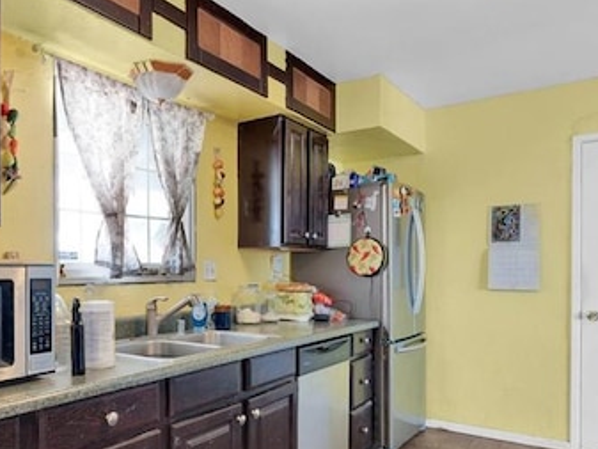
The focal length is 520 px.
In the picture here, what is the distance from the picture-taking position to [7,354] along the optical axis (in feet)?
4.15

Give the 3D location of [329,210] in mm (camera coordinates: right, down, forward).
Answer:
(174, -84, 3592)

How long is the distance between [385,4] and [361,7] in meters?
0.11

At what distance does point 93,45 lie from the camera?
6.53 ft

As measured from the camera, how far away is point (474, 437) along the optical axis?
3.86 metres

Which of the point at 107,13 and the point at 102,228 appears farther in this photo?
the point at 102,228

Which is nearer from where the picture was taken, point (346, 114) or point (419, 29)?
point (419, 29)

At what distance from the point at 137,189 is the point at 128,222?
0.19 meters

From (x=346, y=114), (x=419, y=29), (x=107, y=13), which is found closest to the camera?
(x=107, y=13)

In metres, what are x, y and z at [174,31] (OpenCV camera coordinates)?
(-0.52, -0.78, 2.14)

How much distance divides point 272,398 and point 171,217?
1092 mm

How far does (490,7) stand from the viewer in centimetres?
273

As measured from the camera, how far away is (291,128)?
3.18 meters

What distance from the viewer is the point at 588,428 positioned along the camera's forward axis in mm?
3613

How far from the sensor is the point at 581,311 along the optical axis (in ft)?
12.1

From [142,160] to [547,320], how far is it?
2883 mm

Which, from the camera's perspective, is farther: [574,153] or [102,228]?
[574,153]

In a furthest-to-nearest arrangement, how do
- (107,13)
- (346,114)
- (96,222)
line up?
(346,114), (96,222), (107,13)

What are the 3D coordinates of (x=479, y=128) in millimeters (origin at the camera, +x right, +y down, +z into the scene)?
(1240, -660, 4103)

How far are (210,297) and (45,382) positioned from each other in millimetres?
1552

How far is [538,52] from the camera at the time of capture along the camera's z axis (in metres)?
3.33

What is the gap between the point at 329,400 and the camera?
271 cm

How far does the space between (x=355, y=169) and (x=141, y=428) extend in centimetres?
342
